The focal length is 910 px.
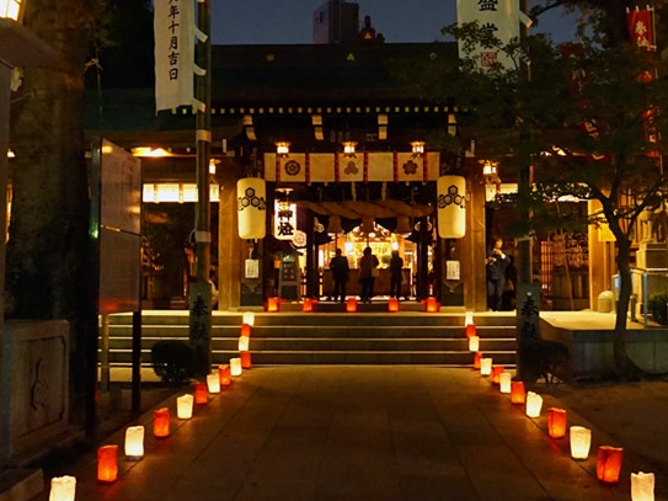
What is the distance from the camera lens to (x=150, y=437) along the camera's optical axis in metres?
10.3

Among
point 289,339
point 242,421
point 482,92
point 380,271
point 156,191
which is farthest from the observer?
point 380,271

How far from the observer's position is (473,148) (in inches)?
757

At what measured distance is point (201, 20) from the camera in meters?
15.6

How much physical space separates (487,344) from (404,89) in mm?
5446

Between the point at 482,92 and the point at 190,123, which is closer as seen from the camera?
the point at 482,92

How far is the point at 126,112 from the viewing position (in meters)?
20.4

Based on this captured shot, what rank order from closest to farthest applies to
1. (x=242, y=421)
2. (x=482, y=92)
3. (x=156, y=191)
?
(x=242, y=421)
(x=482, y=92)
(x=156, y=191)

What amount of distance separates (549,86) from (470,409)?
4936 mm

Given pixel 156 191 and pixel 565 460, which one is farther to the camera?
pixel 156 191

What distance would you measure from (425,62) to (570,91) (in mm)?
2417

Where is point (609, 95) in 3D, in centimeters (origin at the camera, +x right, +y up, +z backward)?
(401, 226, -1307)

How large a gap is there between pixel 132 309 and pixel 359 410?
333 centimetres

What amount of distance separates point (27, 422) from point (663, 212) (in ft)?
47.2

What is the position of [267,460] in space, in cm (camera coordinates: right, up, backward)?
(-65, -207, -911)

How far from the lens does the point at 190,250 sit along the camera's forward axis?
22.5 metres

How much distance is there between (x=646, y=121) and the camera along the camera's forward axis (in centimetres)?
1347

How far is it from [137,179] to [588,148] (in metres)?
6.50

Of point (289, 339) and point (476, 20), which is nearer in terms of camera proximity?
point (476, 20)

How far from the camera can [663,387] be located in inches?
550

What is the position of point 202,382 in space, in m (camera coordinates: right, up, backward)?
(-1.86, -1.85, -12.98)

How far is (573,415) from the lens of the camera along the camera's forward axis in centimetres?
1194

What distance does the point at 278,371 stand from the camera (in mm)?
16755
